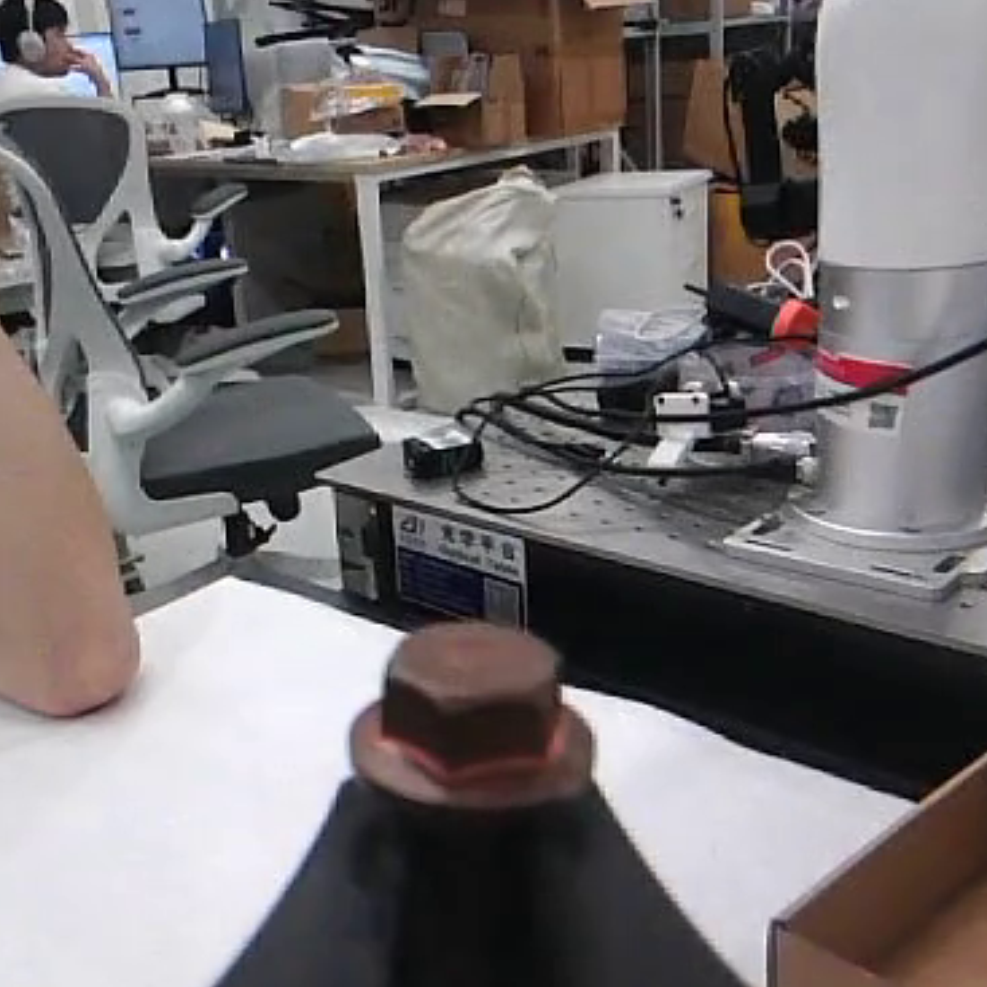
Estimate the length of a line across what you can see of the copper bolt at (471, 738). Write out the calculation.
Real size: about 1.3 cm
Edges: (471, 625), (471, 808)
Apparent size = 808 - 625 = 183 px
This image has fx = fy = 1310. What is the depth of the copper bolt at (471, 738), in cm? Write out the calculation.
Depth = focal length * real size / apparent size = 1310 * 1.3 / 183 = 9.3 cm
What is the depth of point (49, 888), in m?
0.58
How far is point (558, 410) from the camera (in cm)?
95.9
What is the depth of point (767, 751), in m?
0.68
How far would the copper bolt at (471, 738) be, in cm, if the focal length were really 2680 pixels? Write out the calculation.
Depth = focal length * real size / apparent size = 2680 * 1.3 / 183 = 19.0 cm
